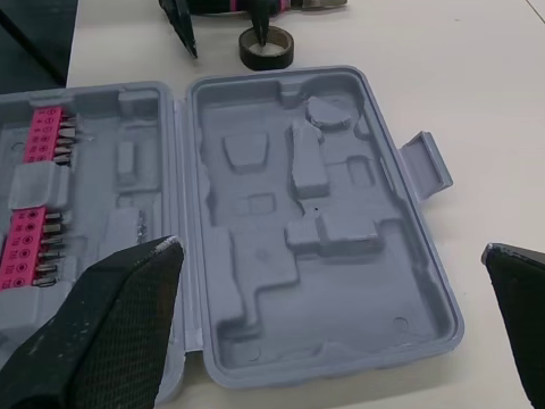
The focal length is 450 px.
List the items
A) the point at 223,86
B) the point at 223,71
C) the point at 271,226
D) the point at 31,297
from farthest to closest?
the point at 223,71 → the point at 223,86 → the point at 271,226 → the point at 31,297

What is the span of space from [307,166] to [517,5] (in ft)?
0.974

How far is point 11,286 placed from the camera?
214mm

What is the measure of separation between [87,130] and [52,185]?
5.6 cm

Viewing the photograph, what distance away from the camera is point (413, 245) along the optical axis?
0.758ft

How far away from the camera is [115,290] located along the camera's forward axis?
0.068 meters

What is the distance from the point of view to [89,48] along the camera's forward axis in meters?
0.351

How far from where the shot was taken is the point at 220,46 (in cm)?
35.1

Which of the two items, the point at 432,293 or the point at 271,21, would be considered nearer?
the point at 432,293

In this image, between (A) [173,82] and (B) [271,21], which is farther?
(B) [271,21]

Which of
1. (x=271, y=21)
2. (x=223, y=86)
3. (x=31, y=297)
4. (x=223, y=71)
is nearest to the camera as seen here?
(x=31, y=297)

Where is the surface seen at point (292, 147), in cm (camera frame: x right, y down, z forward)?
(1.2, -3.5, 27.5)

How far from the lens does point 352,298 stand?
0.727 feet

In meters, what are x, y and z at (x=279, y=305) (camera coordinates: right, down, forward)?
(0.004, 0.050, 0.219)

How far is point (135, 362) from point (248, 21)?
348mm

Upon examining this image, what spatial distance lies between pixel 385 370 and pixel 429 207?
105 millimetres

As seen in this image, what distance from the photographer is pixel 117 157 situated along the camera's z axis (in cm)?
26.8

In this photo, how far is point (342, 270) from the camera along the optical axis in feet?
0.755

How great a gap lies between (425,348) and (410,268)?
0.052m

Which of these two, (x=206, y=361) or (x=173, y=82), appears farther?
(x=173, y=82)

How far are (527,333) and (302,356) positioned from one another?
5.37 inches

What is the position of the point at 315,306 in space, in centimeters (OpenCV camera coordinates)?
(2.1, 5.1, 21.9)

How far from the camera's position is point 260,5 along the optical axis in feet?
1.051
